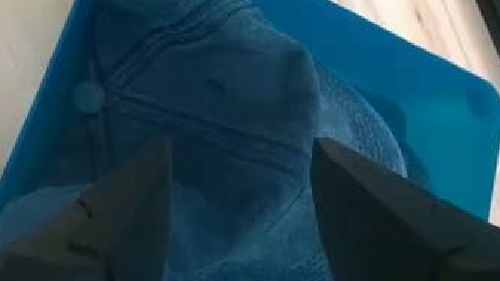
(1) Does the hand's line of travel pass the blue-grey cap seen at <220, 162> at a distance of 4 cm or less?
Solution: No
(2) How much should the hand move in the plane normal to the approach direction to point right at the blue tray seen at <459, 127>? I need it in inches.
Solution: Right 6.0 in / down 3.2 in
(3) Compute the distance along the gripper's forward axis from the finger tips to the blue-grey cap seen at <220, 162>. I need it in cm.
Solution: About 9.8 cm
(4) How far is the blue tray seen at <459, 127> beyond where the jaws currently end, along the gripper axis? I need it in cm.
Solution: About 17.6 cm
